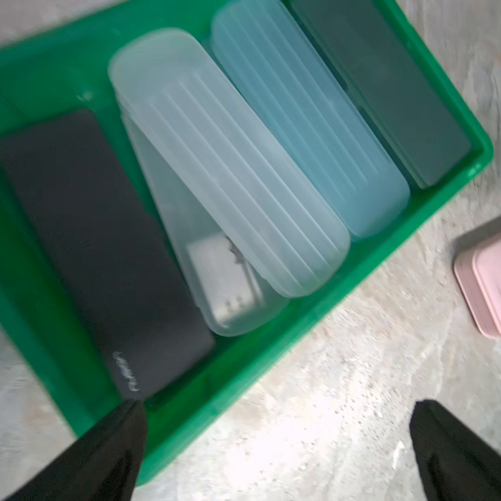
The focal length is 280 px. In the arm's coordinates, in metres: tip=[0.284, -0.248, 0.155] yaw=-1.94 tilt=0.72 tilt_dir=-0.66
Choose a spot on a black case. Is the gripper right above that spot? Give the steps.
Black case: at (101, 237)
Where the gripper would land: (248, 369)
Offset right in the picture ≈ -0.100 m
Offset up in the picture ≈ 0.081 m
Picture right, in the arm's axes = (cos(yaw), sin(yaw)) = (cos(-1.94), sin(-1.94)) = (-0.361, -0.933)
Picture up, in the arm's axes = (-sin(yaw), cos(yaw)) = (0.933, -0.361)
Move = offset right × picture right + offset up × picture up = -0.100 × (-0.361, -0.933) + 0.081 × (0.933, -0.361) = (0.112, 0.064) m
Target = tip + move = (0.284, -0.248) + (0.112, 0.064) = (0.396, -0.184) m
Length of the move = √(0.112² + 0.064²) = 0.129 m
Lined up (within 0.02 m)? 0.129 ≥ 0.02, so no
